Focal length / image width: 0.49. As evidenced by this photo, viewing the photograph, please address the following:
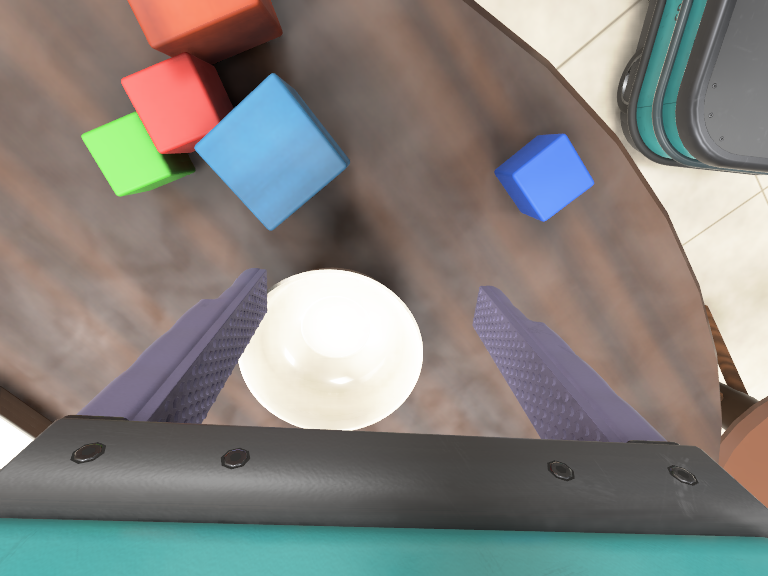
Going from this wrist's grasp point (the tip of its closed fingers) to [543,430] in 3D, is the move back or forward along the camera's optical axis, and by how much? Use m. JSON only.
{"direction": "back", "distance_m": 0.077}

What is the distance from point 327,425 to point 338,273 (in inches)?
3.90

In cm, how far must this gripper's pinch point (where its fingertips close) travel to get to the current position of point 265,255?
8.2

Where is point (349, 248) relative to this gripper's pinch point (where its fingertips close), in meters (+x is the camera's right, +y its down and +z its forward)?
(-0.016, -0.030, 0.037)

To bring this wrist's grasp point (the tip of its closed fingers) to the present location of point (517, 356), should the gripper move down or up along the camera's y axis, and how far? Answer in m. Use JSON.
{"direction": "down", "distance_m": 0.022}

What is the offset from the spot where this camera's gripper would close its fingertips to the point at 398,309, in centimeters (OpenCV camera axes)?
(1.4, 0.7, 2.2)

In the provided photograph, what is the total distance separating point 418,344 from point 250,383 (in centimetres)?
9.9

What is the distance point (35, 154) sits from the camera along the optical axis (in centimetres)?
21.8

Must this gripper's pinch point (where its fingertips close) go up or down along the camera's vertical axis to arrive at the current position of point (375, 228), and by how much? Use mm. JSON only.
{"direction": "up", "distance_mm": 42}

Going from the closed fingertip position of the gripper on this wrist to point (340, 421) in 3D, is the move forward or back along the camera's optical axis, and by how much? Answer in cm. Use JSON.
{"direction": "forward", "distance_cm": 3.3}

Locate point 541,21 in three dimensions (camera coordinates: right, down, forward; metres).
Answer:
(0.356, -0.602, 0.879)

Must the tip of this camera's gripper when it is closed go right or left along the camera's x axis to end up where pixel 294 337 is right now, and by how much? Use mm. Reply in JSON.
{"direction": "left", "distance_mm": 53}

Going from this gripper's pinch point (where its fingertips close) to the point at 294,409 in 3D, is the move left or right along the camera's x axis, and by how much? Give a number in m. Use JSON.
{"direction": "left", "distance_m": 0.049}

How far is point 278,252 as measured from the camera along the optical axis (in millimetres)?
244

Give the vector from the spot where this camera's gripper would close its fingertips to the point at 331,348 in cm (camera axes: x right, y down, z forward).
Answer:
(-3.0, 3.5, 5.2)

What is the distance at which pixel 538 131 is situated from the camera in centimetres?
22.6

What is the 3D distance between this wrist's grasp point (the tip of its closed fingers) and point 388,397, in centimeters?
7.0

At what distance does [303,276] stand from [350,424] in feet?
0.324

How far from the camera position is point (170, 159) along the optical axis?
0.199 metres

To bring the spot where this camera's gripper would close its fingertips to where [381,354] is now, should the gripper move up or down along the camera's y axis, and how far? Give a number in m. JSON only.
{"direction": "down", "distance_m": 0.038}
